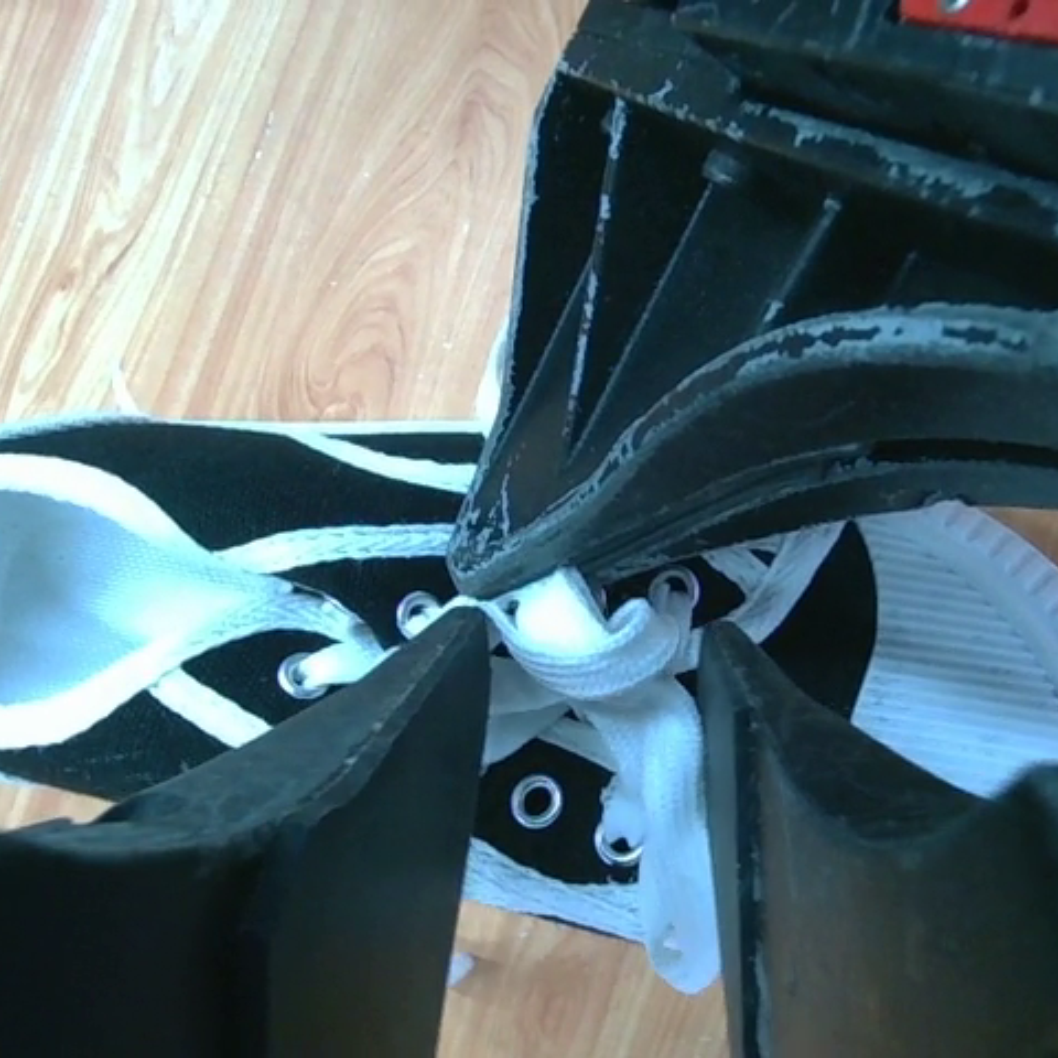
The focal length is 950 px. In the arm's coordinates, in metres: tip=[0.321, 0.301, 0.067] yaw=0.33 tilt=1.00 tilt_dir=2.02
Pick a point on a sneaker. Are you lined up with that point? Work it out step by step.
Sneaker: at (62, 596)
Spot straight below the gripper: (589, 638)
Error right in the image ≈ -0.119 m
Error up in the image ≈ 0.009 m
Image right, in the arm's axes = (cos(yaw), sin(yaw)) = (cos(0.33), sin(0.33)) = (0.946, 0.324)
Image up, in the arm's axes = (-sin(yaw), cos(yaw)) = (-0.324, 0.946)
Move = error right · image right + error up · image up = -0.119 · (0.946, 0.324) + 0.009 · (-0.324, 0.946) = (-0.115, -0.030) m
New position = tip + move = (0.321, 0.301) + (-0.115, -0.030) = (0.206, 0.271) m
Length of the move = √((-0.115)² + (-0.030)²) = 0.119 m
Lined up (within 0.02 m)? 0.119 ≥ 0.02, so no
